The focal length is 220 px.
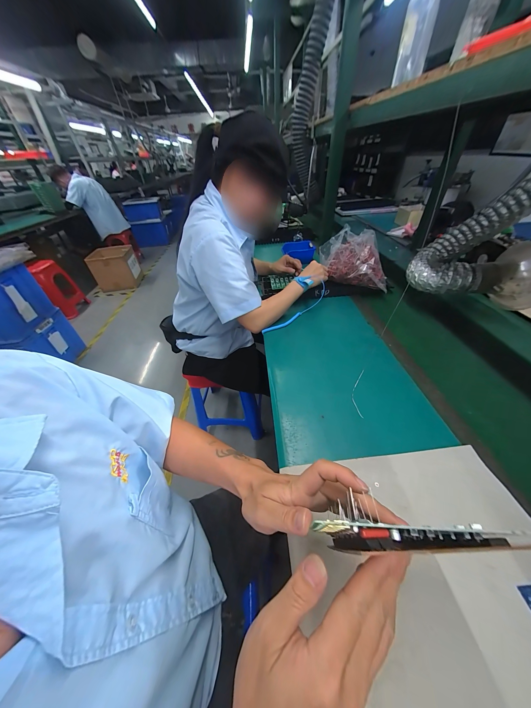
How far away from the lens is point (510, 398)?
1.446ft

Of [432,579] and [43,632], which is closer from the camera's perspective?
[43,632]

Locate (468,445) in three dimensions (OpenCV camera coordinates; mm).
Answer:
(325, 146, 359)

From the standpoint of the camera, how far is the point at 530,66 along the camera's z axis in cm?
28.2

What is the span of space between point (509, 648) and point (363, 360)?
41.4 centimetres

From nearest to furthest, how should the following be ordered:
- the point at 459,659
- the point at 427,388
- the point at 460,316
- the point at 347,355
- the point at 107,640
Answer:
the point at 107,640 → the point at 459,659 → the point at 427,388 → the point at 347,355 → the point at 460,316

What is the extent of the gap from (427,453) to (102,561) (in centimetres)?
43.7

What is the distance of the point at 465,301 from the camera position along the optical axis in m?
0.660

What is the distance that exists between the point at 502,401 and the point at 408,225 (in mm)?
1037

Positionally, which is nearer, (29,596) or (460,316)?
(29,596)

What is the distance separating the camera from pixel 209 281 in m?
0.579

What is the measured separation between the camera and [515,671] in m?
0.216

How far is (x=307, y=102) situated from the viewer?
136.5cm

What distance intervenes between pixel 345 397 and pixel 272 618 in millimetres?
359

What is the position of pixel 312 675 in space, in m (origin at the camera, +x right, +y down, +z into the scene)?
(0.030, 0.201, 0.141)

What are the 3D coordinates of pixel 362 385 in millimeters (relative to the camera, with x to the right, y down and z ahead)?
(207, 66, 479)

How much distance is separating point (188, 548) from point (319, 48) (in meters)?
1.847

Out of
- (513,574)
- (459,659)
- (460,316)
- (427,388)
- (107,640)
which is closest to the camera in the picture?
(107,640)

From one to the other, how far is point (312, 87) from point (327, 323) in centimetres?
150.2

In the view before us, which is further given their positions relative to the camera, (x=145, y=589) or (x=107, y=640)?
(x=145, y=589)

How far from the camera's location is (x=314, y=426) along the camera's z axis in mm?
423

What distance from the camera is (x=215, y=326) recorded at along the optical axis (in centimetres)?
75.7

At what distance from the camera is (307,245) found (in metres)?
0.976
